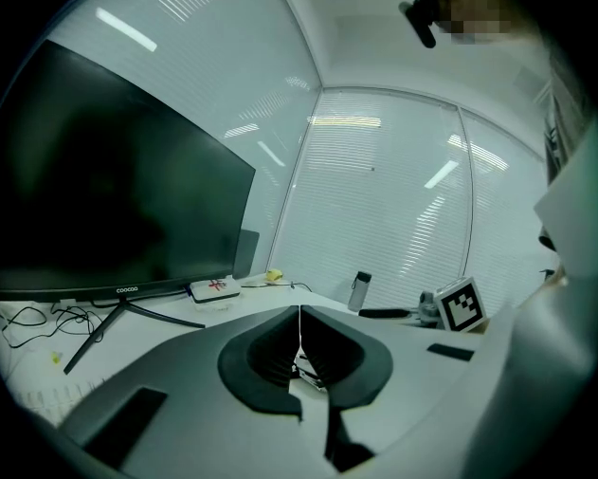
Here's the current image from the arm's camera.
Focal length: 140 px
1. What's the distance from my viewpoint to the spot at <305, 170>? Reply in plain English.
91.3 cm, roughly.
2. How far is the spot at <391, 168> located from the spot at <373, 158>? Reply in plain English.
roughly 12.4 cm
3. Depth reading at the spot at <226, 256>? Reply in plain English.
It's about 41.8 cm away.
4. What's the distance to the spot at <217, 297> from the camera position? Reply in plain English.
39.2 cm or so.
